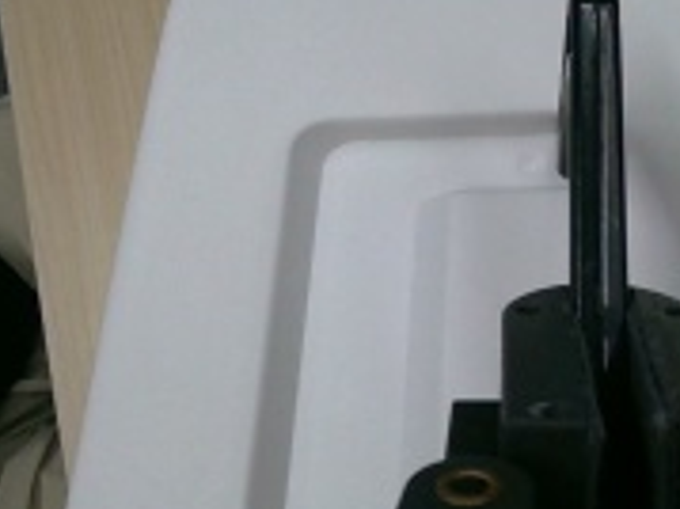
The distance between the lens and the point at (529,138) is 6 inches.
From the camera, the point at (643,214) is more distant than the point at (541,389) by 2 inches.
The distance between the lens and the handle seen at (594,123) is 4 inches.
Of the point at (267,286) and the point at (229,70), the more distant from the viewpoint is the point at (229,70).
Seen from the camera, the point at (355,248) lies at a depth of 6 inches.
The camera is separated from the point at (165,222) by 7 inches.
